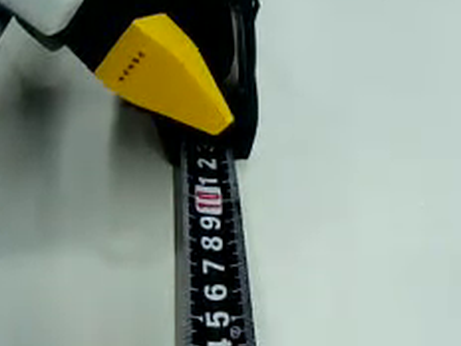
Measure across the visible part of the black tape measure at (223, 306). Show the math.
Real size ≈ 2.2 cm
Edges: (181, 307), (251, 306)
Apparent size = √((251 - 181)² + (307 - 306)²) = 70 px
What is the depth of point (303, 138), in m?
0.19
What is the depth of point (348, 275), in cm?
15.3
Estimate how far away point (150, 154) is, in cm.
19.2
